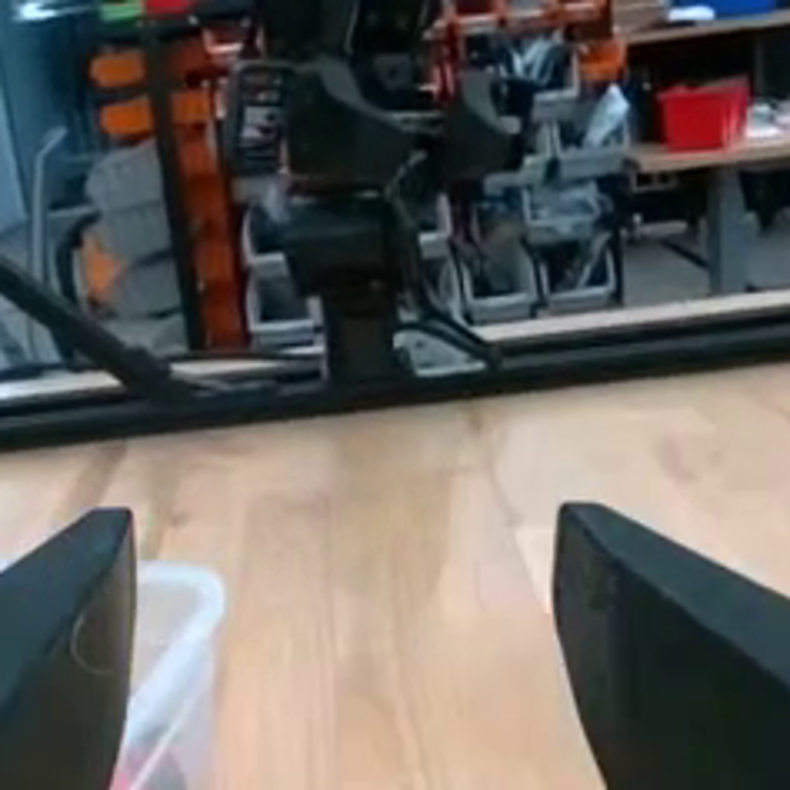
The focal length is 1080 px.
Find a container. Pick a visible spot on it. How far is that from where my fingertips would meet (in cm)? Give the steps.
Where the fingertips would meet: at (341, 548), depth ~ 10.9 cm
Container: at (705, 108), depth ~ 224.5 cm
Ahead = object depth - fingertip depth = 224.5 - 10.9 = 213.6 cm
Right of the fingertips ~ 96.8 cm
Down from the fingertips ~ -55.4 cm
Total distance = sqrt(ahead**2 + right**2 + down**2) = sqrt(213.6**2 + 96.8**2 + (-55.4)**2) = 241.0 cm
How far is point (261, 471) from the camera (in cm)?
67.3
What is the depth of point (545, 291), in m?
2.30
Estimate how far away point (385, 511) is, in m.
0.59
